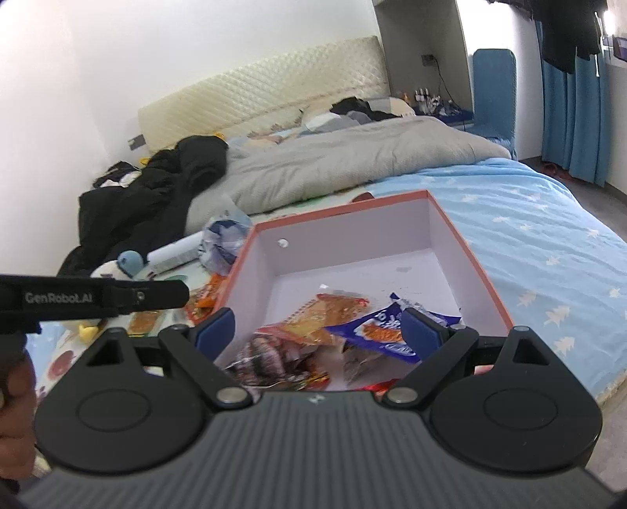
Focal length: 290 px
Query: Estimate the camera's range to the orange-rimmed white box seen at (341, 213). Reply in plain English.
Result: The z-distance from the camera to the orange-rimmed white box seen at (341, 213) is 474 mm.
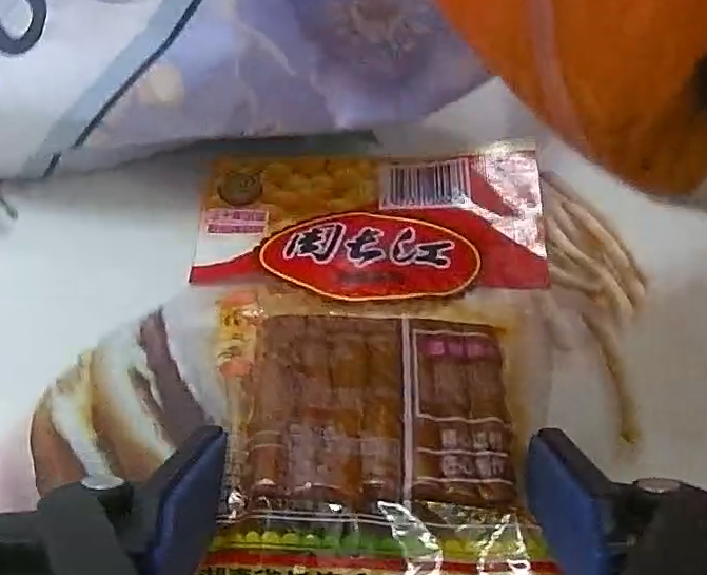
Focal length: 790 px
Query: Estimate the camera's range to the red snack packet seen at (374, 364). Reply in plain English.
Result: The z-distance from the camera to the red snack packet seen at (374, 364) is 173 mm.
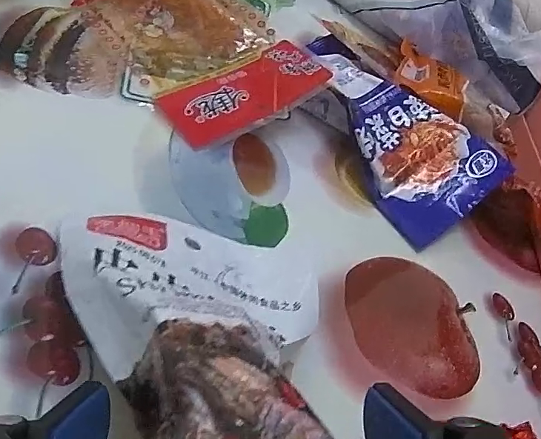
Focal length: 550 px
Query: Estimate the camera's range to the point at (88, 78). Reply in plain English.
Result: The z-distance from the camera to the point at (88, 78) is 293 mm.
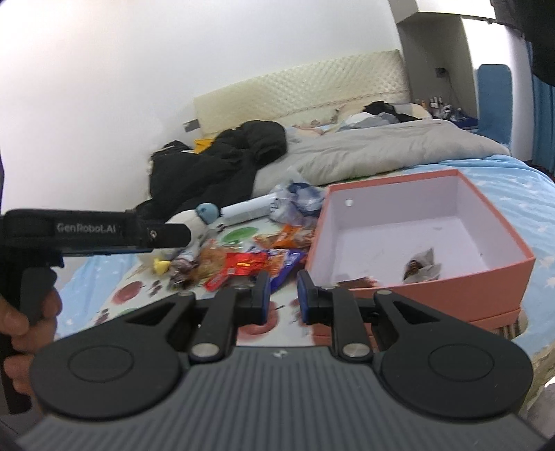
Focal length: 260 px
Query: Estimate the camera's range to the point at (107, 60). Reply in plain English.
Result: The z-distance from the camera to the point at (107, 60) is 1455 mm.
